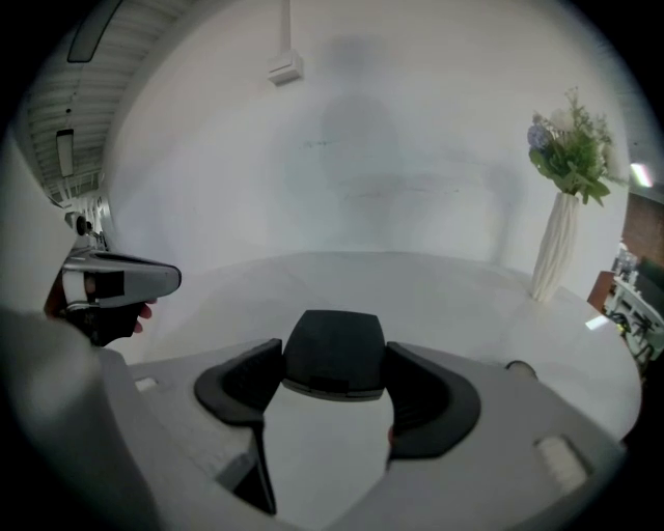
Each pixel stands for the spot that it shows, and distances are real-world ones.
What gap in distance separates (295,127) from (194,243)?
69.2 cm

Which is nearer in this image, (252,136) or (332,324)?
(332,324)

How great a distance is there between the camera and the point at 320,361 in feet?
0.310

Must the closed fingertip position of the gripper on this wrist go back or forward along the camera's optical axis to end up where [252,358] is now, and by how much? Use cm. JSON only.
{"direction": "back", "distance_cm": 3.3}

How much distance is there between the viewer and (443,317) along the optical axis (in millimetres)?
200

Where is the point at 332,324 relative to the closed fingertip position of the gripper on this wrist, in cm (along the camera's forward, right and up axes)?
(0.8, 0.6, 0.7)

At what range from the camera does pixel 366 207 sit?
0.402 metres

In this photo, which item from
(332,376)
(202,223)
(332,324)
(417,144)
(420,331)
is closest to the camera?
(332,376)

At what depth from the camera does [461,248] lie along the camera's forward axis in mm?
382

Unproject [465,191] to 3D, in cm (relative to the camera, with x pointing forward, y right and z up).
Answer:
(32.1, 34.7, 19.2)

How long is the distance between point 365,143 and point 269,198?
319mm

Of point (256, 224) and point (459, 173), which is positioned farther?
point (256, 224)

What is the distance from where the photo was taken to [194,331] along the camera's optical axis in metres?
0.205

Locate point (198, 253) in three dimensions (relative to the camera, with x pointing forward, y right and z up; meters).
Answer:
(0.634, -0.673, 0.051)

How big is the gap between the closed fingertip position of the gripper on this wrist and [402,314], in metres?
0.160

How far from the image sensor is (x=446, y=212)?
357 mm

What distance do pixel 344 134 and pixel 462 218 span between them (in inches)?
15.14

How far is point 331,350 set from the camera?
9.9cm

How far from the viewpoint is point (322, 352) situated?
0.324 feet

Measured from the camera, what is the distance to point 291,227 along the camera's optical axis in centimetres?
47.1

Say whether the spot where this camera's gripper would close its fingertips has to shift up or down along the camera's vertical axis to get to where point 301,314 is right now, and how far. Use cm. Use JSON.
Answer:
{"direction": "down", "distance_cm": 2.9}

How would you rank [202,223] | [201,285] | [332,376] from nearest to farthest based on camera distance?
[332,376] → [201,285] → [202,223]

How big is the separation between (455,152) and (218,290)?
68.3cm

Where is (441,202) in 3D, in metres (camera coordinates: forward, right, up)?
(0.351, 0.283, 0.161)

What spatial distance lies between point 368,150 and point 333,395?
1.504 feet

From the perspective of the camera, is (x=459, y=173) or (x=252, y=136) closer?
(x=459, y=173)

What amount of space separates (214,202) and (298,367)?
2.193 feet
